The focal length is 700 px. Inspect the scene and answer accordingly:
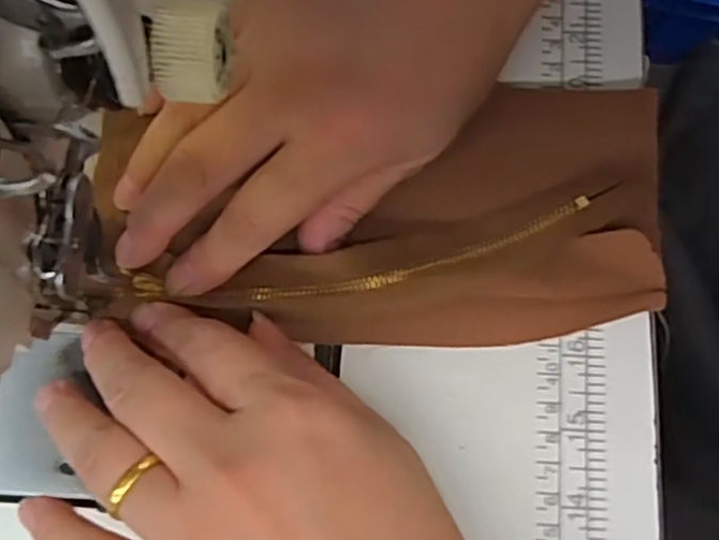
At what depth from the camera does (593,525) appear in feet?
0.767

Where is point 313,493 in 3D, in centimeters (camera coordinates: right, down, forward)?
(-1.2, 5.9, 18.5)

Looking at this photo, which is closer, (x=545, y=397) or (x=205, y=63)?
(x=205, y=63)

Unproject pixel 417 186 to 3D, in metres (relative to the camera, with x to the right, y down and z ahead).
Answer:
(0.022, -0.032, 0.262)

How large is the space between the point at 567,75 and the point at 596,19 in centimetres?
2.6

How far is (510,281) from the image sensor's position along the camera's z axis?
247mm

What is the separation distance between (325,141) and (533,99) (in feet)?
0.323

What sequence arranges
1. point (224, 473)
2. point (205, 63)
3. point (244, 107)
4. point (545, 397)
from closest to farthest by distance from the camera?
point (205, 63) → point (224, 473) → point (244, 107) → point (545, 397)

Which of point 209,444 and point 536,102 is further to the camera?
point 536,102

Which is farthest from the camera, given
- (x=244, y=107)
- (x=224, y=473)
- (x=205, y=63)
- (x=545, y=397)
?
(x=545, y=397)

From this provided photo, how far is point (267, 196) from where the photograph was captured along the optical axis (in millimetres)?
223

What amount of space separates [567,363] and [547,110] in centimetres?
9.7

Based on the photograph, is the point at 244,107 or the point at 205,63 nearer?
the point at 205,63

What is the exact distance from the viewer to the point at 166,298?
25.2 cm

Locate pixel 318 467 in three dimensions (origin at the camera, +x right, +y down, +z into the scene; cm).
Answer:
(-1.1, 5.3, 18.7)

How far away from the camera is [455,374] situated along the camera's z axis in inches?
9.76

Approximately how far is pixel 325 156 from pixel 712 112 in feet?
1.000

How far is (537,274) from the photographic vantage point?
0.245 metres

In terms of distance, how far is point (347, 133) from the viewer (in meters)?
0.213

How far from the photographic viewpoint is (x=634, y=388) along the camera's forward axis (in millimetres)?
242

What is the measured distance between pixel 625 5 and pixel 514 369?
147 mm

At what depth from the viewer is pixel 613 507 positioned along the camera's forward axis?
0.235 meters

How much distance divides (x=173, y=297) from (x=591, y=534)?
0.541ft
